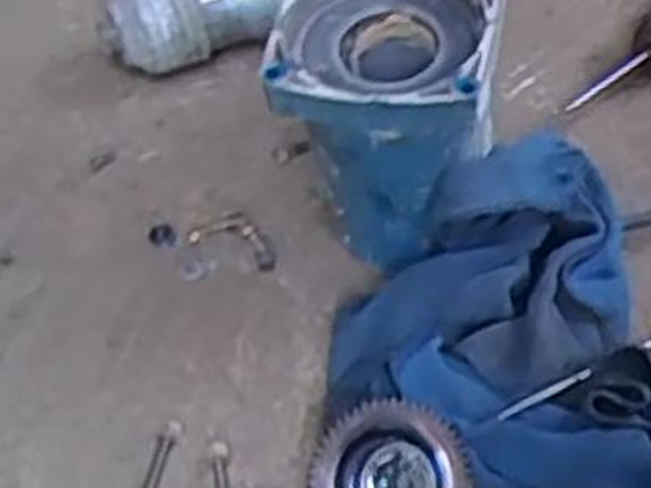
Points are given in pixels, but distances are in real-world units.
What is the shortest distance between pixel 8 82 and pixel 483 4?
30.7cm

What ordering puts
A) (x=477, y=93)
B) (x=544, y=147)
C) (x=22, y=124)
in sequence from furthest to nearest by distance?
1. (x=22, y=124)
2. (x=544, y=147)
3. (x=477, y=93)

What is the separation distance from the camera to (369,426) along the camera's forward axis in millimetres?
467

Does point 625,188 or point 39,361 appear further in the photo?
point 625,188

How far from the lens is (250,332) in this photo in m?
0.54

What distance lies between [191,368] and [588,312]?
180 mm

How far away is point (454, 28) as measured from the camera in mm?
494

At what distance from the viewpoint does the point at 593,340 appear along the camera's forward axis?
50.0 centimetres

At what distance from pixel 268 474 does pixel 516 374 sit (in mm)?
112

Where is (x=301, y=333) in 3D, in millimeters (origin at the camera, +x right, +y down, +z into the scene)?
(-11, 41, 543)

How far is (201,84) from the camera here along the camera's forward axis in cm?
66.1

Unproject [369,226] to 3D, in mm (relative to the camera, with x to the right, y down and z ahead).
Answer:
(20, -8, 536)

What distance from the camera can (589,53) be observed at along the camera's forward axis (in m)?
0.67

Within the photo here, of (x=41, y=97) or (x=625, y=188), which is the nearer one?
(x=625, y=188)

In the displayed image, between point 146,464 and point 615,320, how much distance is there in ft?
0.70

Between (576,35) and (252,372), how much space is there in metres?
0.29

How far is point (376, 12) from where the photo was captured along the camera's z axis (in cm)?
50.7

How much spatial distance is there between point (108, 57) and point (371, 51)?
0.19m

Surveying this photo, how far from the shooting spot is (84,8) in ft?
2.32

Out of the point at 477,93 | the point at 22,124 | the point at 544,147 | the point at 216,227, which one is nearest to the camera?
the point at 477,93

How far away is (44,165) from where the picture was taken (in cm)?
62.5

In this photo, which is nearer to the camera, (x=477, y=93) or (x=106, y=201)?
(x=477, y=93)

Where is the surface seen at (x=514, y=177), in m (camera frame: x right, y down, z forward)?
(0.082, -0.029, 0.498)
